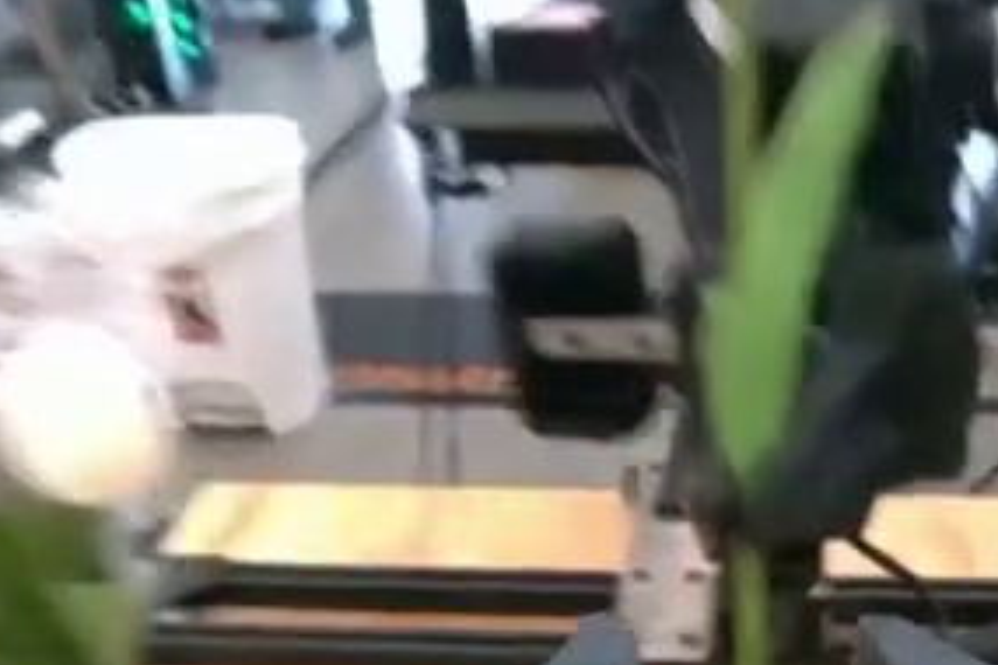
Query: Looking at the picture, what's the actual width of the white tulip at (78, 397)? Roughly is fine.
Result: 5 centimeters.
